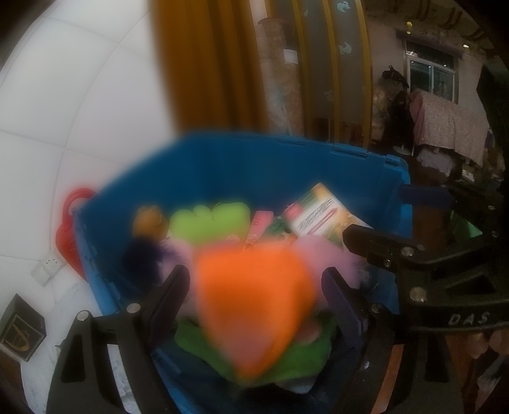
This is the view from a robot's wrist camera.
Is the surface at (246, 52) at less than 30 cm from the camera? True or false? False.
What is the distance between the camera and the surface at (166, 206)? 52.0 cm.
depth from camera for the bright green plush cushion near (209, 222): 42.3 cm.
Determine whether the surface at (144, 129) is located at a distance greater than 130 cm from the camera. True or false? False.
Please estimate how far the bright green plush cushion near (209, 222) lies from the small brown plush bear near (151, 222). 12.9 cm.
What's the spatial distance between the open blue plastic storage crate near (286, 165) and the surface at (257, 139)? 8.1 cm.
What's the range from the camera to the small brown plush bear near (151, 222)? 37.2 cm.
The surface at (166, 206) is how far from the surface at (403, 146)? 356.1 cm.
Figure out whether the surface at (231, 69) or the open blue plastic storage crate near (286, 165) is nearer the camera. The open blue plastic storage crate near (286, 165).
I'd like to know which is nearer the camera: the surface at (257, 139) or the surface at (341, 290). The surface at (341, 290).
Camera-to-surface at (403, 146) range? 242.3 cm.
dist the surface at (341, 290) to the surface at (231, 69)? 84.8 cm.
